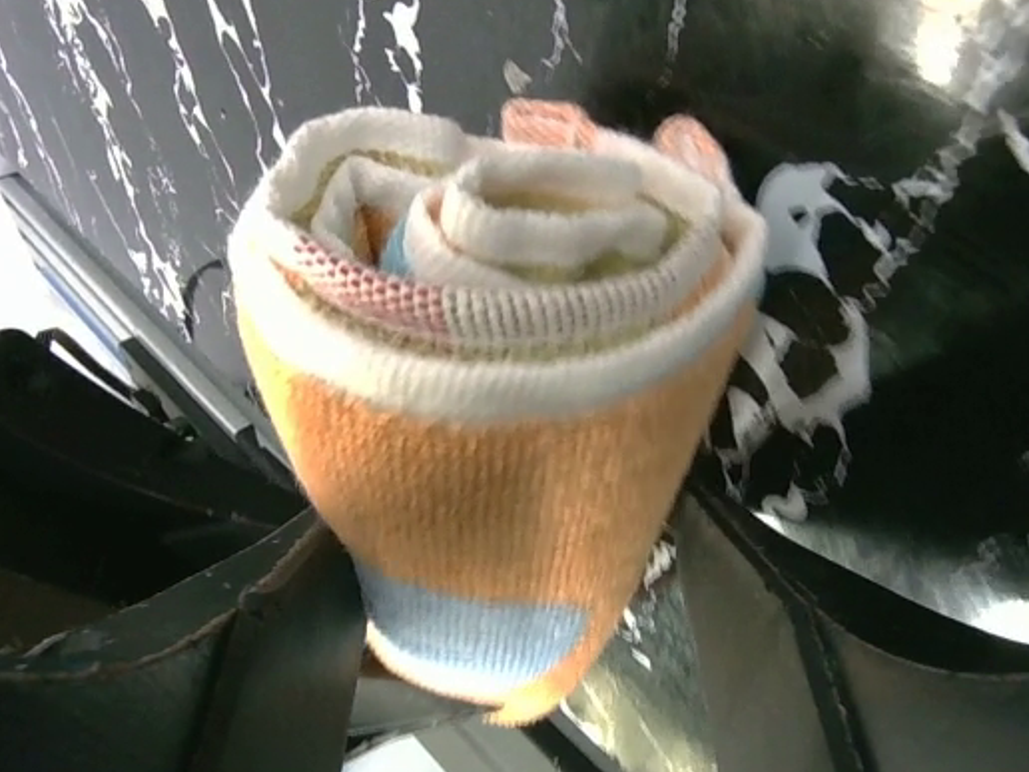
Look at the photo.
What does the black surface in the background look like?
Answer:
It is dark and glossy, with irregular white streaks and blotches running across it.
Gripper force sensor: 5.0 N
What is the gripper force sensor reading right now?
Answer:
The gripper force sensor reads 5.0 N.
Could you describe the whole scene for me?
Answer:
A rolled-up piece of knitted fabric, mostly orange with white edges and a light blue patch, is held between two dark gripper fingers. Behind it is a shiny black surface with white streaks, and a metallic bar runs along the left side.
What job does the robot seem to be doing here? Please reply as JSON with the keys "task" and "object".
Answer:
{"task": "gripping and holding", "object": "rolled-up knitted fabric"}
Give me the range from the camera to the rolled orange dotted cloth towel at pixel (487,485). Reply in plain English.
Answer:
Roughly 9.2 centimetres from the viewpoint.
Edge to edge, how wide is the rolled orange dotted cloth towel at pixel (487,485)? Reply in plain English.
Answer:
6.3 centimetres or so.
